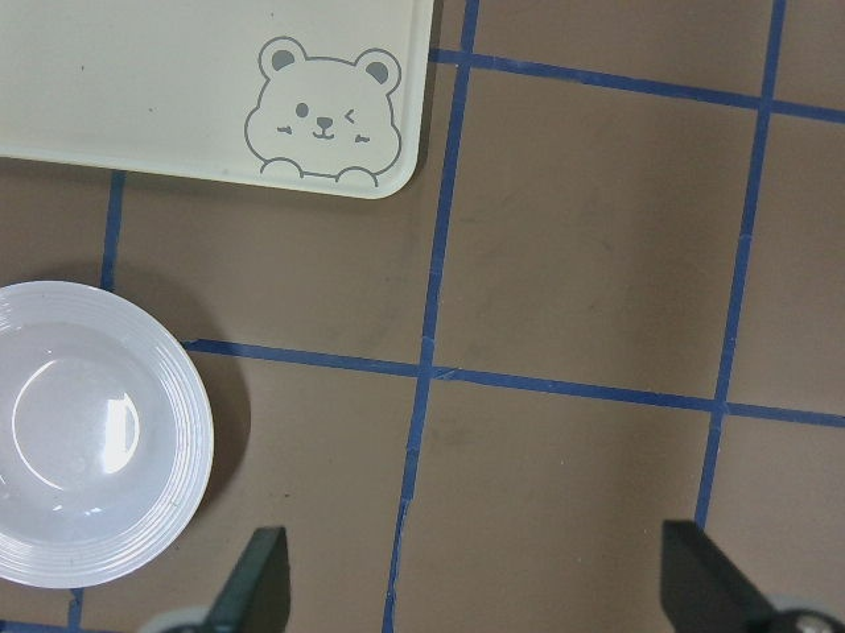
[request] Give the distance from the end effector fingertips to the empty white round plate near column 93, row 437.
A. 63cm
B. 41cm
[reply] B
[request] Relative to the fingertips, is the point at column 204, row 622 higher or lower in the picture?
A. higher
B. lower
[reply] B
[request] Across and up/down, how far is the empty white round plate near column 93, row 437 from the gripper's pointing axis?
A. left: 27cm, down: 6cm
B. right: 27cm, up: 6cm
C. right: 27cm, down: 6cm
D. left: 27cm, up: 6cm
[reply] A
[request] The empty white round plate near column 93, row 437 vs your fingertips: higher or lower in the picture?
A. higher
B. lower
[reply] A
